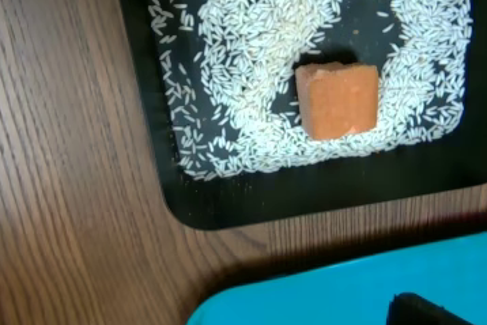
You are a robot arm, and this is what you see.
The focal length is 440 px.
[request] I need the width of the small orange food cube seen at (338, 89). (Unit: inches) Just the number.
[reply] 1.5
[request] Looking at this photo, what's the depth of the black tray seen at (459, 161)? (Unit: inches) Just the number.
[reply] 10.3
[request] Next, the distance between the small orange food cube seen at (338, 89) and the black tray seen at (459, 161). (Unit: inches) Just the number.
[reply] 4.0
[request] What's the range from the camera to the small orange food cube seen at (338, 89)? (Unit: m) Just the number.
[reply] 0.222
